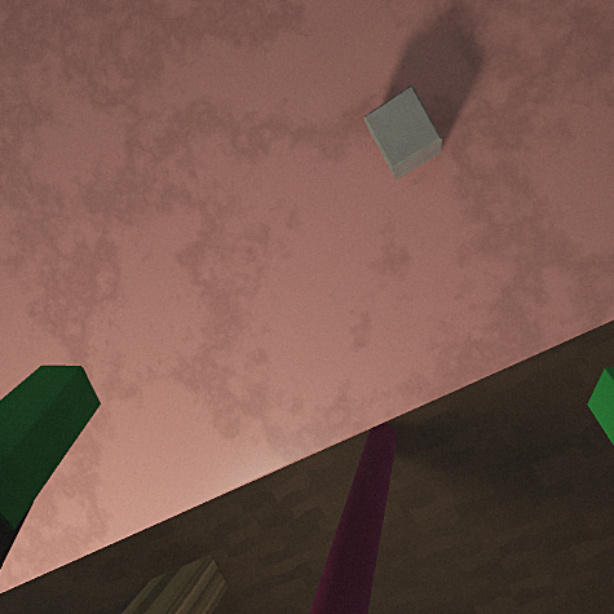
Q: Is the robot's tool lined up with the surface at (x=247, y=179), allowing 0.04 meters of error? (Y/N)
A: N
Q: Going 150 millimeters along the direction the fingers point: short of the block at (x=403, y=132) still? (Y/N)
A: Y
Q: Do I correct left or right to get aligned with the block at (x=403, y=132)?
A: right
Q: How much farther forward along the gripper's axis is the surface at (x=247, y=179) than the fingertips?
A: about 24.8 centimeters
